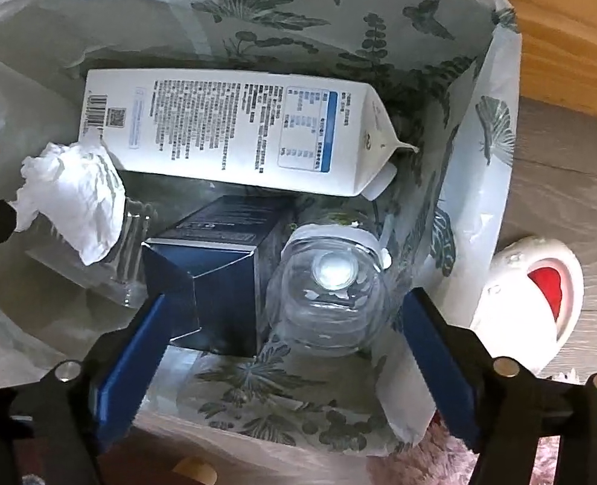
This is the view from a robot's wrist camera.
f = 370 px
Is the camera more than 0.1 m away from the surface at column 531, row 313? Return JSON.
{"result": true}
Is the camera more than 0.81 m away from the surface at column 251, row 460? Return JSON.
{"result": false}
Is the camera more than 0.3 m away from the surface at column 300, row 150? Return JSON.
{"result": false}
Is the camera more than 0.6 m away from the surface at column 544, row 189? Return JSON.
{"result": false}
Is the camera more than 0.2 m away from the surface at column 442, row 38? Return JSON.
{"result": false}
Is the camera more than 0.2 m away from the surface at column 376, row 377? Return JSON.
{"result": false}
